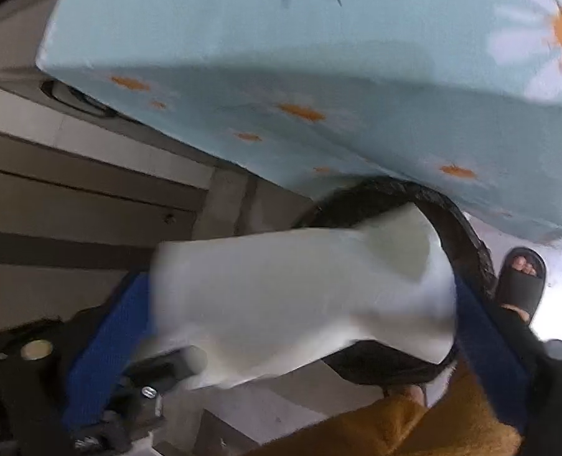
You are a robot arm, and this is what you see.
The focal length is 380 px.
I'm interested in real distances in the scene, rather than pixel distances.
Euclidean distance point x=0, y=213 to point x=77, y=269: 0.26 m
far object point x=0, y=213 vs point x=147, y=200: Point x=147, y=200
estimated depth of point x=120, y=10: 0.16 m
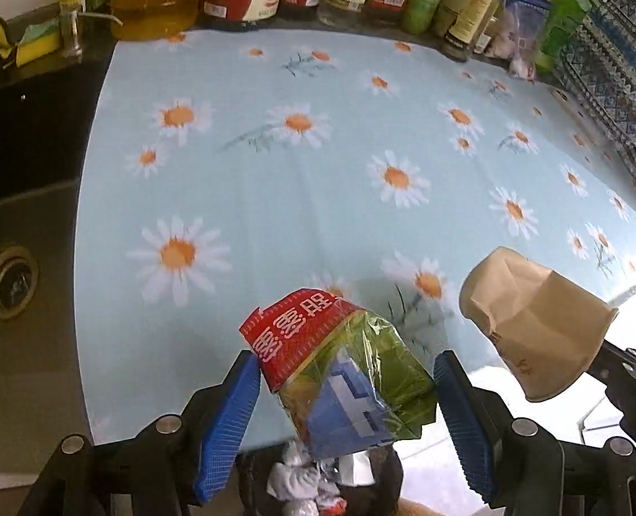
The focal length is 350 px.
Euclidean distance point x=183, y=3 to point x=419, y=401: 0.45 m
far object point x=201, y=235 vs point x=292, y=0: Point x=292, y=0
estimated depth of point x=426, y=220: 0.27 m
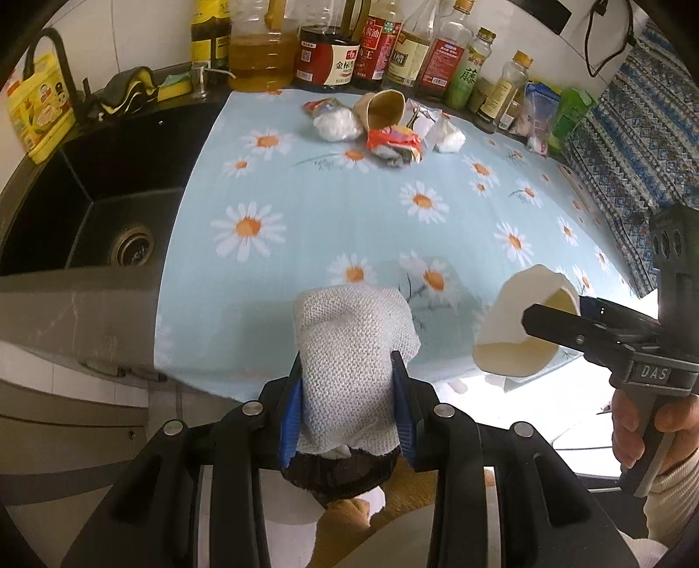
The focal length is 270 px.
Euclidean distance point x=472, y=282 to point x=471, y=144: 0.29 m
far object point x=421, y=240 vs point x=216, y=114: Point x=216, y=114
estimated depth of point x=471, y=144: 0.38 m
